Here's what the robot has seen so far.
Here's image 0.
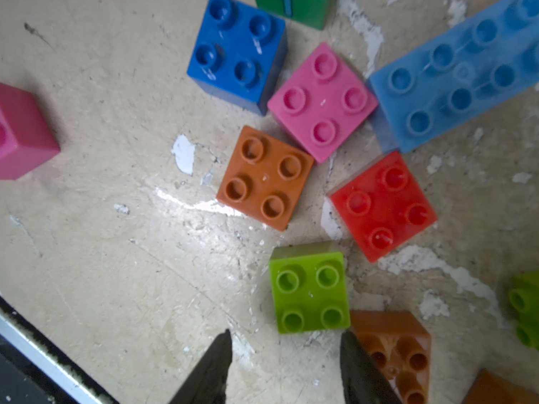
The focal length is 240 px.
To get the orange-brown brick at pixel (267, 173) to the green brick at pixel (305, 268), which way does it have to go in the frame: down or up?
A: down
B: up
A
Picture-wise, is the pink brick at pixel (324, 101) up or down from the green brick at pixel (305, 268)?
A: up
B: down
A
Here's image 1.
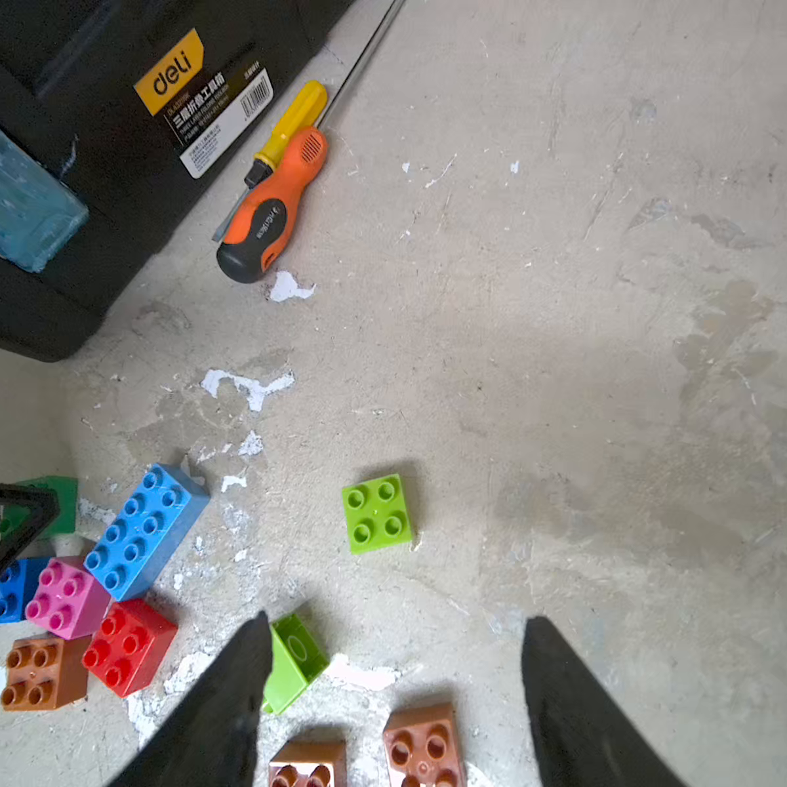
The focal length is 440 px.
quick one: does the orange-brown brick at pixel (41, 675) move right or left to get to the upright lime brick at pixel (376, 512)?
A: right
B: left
A
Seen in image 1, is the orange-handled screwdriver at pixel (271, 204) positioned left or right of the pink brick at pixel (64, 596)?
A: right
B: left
A
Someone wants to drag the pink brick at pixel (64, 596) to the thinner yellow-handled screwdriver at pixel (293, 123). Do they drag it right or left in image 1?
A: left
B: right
B
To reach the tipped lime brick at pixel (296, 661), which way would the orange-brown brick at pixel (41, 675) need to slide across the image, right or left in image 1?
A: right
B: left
A
